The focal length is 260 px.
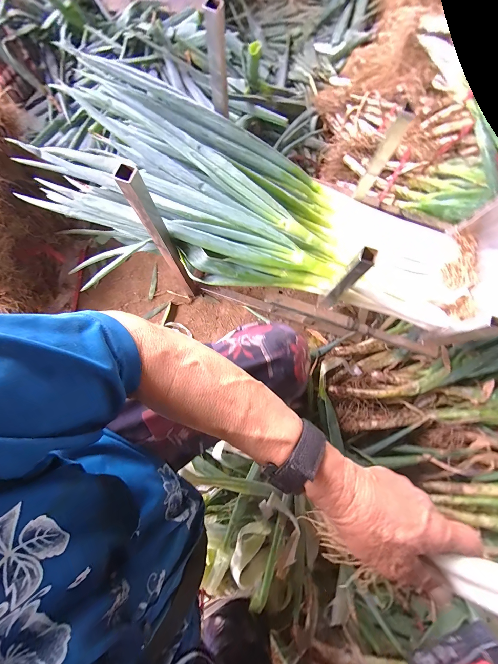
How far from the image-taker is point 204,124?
53.9 cm

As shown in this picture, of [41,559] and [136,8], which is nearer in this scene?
[41,559]

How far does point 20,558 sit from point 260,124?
39.51 inches

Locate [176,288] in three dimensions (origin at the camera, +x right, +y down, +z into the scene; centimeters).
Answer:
(-22.7, -13.5, 82.9)

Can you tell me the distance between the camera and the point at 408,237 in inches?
25.14

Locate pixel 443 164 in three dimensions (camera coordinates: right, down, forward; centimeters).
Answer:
(53.5, -46.0, 72.7)

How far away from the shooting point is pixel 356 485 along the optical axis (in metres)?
0.215

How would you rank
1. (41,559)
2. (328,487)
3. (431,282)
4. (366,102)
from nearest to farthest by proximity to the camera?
(41,559) → (328,487) → (431,282) → (366,102)

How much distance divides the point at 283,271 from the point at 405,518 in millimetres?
430

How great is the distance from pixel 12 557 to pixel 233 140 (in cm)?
68.3

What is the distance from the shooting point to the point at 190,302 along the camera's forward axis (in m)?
0.803

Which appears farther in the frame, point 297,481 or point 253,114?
point 253,114

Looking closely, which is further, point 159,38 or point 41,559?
point 159,38

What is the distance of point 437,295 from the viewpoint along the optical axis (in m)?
0.592

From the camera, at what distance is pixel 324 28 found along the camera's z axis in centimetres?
95.0

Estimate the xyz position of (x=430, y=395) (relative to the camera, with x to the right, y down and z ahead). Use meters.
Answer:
(0.481, 0.170, 0.702)

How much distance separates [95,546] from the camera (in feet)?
0.620

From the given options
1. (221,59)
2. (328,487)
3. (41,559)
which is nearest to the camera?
(41,559)

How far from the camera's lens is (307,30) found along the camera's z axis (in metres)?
0.953

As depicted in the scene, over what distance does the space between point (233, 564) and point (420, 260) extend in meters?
0.776

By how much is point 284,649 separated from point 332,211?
93.5 centimetres

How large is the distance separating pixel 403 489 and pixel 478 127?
35.26 inches

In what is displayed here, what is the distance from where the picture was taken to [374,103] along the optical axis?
815 millimetres
